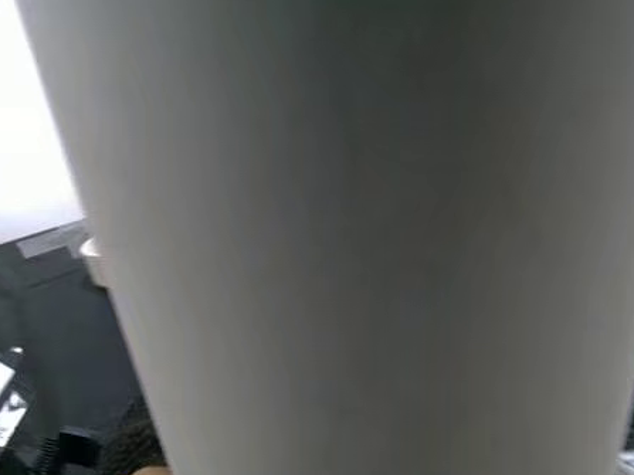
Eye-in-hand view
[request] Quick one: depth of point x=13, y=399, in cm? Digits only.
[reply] 23.5
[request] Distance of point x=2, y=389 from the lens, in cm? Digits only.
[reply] 22.8
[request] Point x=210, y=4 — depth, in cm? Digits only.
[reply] 3.9
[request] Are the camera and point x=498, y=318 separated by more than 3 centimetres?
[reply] Yes.
